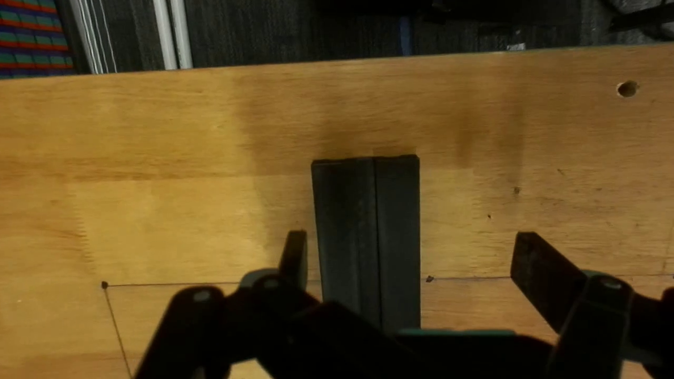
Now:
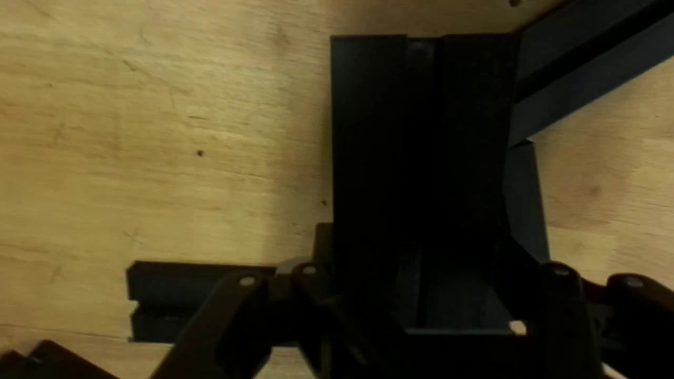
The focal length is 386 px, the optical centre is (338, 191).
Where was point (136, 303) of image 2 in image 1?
out of view
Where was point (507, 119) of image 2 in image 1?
moved
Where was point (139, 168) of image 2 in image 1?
out of view
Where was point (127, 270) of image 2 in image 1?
out of view
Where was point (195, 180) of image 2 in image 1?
out of view
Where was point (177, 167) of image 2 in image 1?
out of view
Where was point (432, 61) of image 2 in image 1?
moved
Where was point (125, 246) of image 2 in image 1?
out of view
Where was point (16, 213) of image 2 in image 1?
out of view
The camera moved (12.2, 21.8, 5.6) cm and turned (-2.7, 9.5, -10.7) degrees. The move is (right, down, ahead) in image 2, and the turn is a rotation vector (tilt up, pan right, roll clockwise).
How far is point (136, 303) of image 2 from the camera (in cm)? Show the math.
Match in image 1: out of view, so can't triangulate
Depth ~ 30.1 cm
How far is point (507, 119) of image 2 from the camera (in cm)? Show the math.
Match in image 1: it moved, so can't triangulate
Depth ~ 13.4 cm
